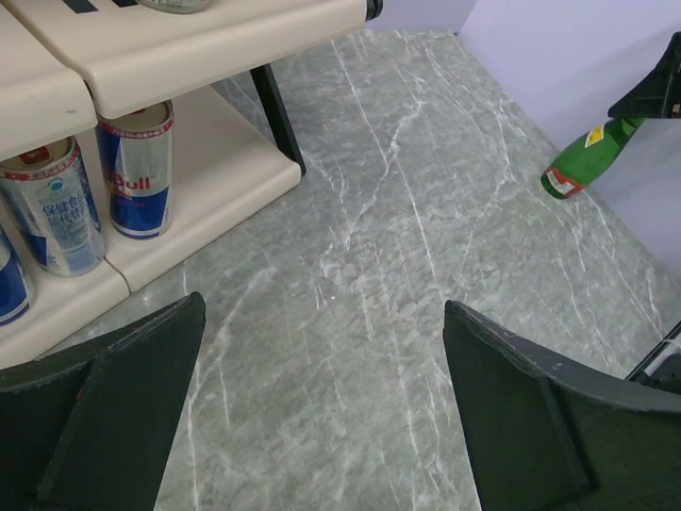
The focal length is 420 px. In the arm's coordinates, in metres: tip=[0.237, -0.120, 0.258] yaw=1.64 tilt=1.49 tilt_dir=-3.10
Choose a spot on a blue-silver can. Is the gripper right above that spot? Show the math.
Blue-silver can: pixel (17, 300)
Going straight down, the gripper lands at: (231, 439)
Gap right in the image ≈ -0.172 m
Gap up in the image ≈ 0.071 m
Image right, in the arm's axes = (cos(yaw), sin(yaw)) = (cos(1.64), sin(1.64)) = (-0.069, 0.998)
Image up, in the arm's axes = (-sin(yaw), cos(yaw)) = (-0.998, -0.069)
Move = gap right × image right + gap up × image up = -0.172 × (-0.069, 0.998) + 0.071 × (-0.998, -0.069) = (-0.059, -0.177) m
New position = tip + move = (0.237, -0.120) + (-0.059, -0.177) = (0.178, -0.297) m
Distance to move = √((-0.059)² + (-0.177)²) = 0.187 m
Lined up (within 0.02 m)? 0.187 ≥ 0.02, so no
